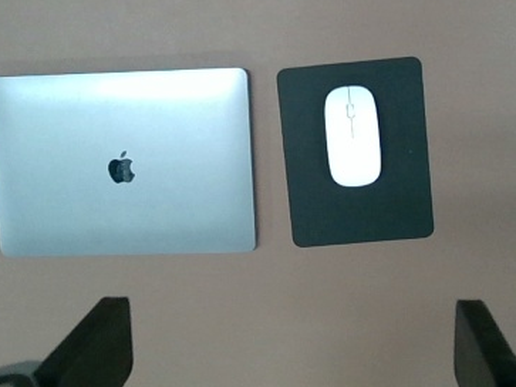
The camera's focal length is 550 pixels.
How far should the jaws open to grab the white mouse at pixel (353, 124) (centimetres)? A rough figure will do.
Approximately 6 cm.
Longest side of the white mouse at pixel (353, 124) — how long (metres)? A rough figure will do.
Approximately 0.11 m.
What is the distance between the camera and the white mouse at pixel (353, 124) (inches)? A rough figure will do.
Approximately 24 in.
